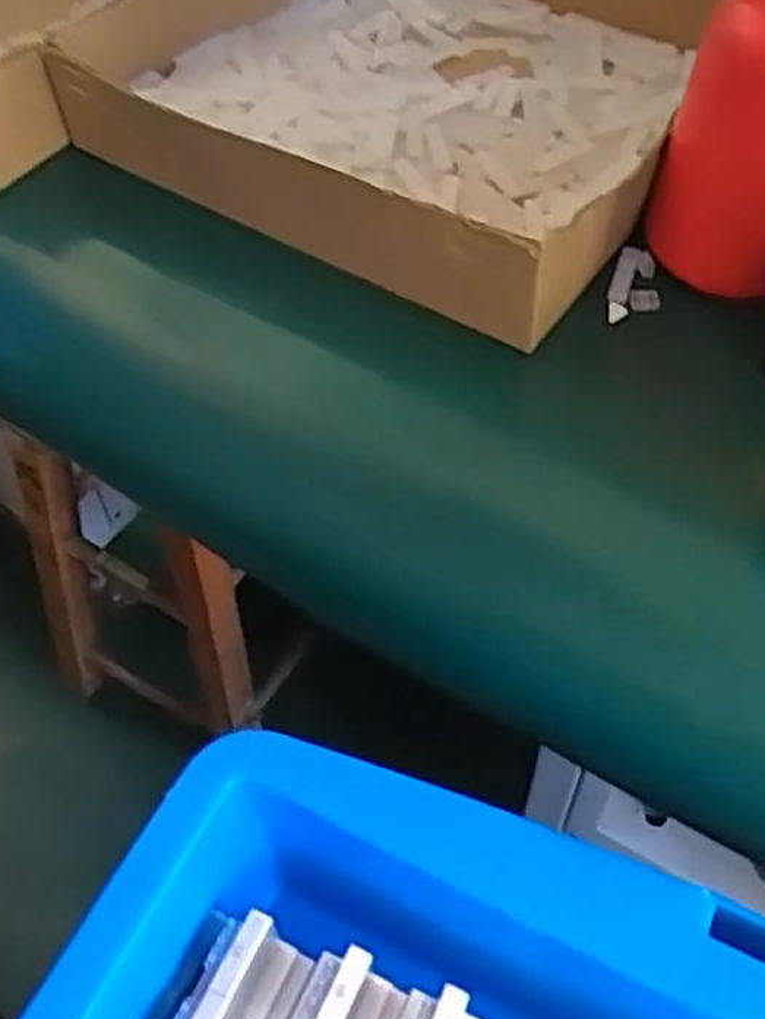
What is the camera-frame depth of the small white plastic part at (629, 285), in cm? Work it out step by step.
Edges: (626, 245), (626, 318)
Actual size parallel to the image plane ≈ 2.6 cm
Size in the image = 318 − 245 = 73 px
Focal length ≈ 980 px
Depth = focal length × actual size ÷ size in the image = 980 × 2.6 ÷ 73 = 34.9 cm
